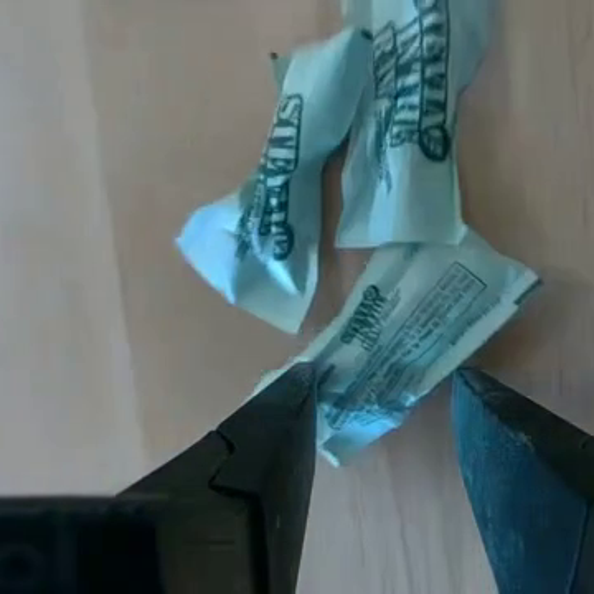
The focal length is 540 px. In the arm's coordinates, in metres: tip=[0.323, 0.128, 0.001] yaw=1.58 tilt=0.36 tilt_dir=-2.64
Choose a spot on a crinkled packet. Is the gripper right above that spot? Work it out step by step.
Crinkled packet: pixel (249, 238)
Going straight down, the gripper lands at: (393, 395)
Error right in the picture ≈ -0.029 m
Error up in the picture ≈ 0.031 m
Picture right, in the arm's axes = (cos(yaw), sin(yaw)) = (cos(1.58), sin(1.58)) = (-0.009, 1.000)
Picture up, in the arm's axes = (-sin(yaw), cos(yaw)) = (-1.000, -0.009)
Move = error right × picture right + error up × picture up = -0.029 × (-0.009, 1.000) + 0.031 × (-1.000, -0.009) = (-0.031, -0.029) m
New position = tip + move = (0.323, 0.128) + (-0.031, -0.029) = (0.292, 0.099) m
Length of the move = √((-0.031)² + (-0.029)²) = 0.042 m
Lined up (within 0.02 m)? 0.042 ≥ 0.02, so no
